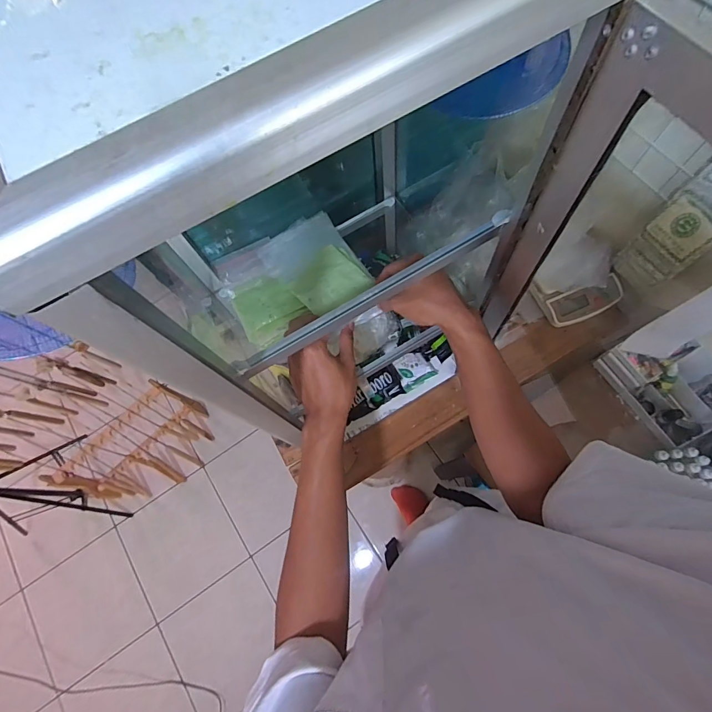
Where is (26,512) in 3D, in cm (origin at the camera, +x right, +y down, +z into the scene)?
(-123.2, 58.6, 149.8)

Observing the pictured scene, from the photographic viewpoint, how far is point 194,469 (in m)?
1.59

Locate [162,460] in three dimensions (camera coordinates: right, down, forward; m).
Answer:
(-0.741, 0.401, 1.537)

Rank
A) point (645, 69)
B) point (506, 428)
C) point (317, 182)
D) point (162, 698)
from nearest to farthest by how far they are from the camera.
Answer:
point (645, 69) < point (506, 428) < point (317, 182) < point (162, 698)

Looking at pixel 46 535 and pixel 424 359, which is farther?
pixel 46 535

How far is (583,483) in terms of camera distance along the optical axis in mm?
381

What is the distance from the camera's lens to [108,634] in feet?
4.65

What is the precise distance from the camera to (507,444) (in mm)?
459

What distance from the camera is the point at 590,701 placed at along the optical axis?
8.68 inches

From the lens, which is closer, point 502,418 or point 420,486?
point 502,418

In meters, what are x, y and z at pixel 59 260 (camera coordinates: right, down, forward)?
(-0.113, -0.036, 0.152)

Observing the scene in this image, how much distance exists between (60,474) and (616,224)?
1.70m

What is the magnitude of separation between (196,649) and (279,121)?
1.76 metres

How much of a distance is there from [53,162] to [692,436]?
1001mm

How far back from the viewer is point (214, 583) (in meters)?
1.47

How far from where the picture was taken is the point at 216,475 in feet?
5.18

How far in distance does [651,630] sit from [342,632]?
0.31m

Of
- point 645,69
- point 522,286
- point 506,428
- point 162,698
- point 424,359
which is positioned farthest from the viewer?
point 162,698

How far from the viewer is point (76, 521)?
153.3 centimetres

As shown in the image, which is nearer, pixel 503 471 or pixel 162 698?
pixel 503 471

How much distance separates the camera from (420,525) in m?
0.67

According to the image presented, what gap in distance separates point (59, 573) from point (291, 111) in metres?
1.97

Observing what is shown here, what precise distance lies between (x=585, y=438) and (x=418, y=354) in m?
0.41
